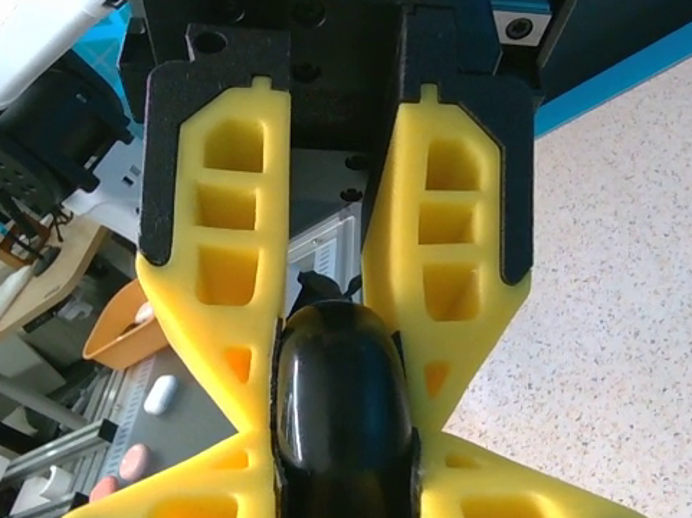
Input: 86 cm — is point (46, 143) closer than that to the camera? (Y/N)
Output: Y.
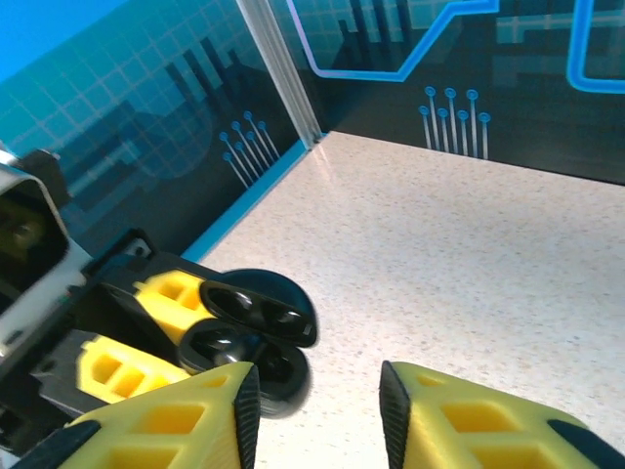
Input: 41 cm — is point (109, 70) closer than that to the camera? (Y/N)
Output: N.
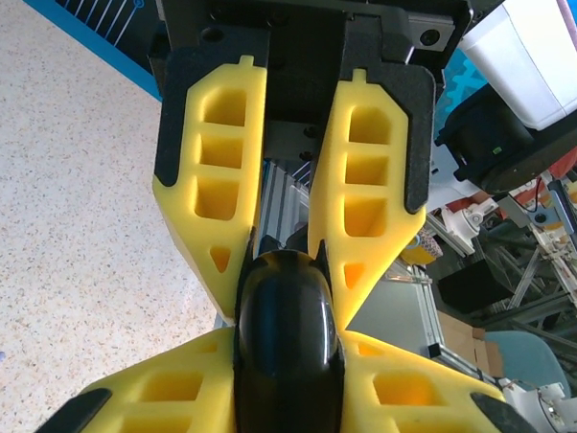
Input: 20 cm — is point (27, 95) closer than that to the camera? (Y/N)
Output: N.
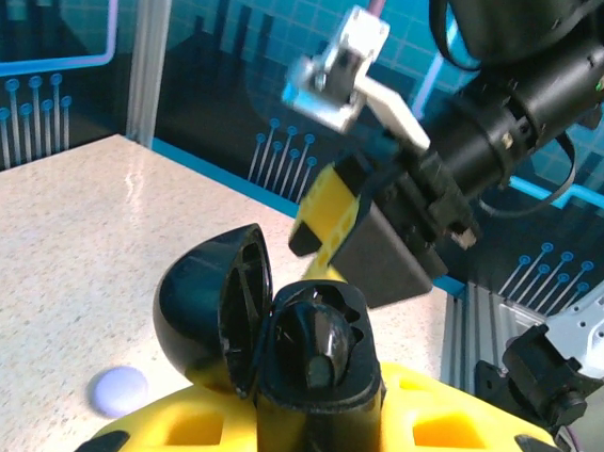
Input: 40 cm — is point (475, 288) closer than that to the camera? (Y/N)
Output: N.
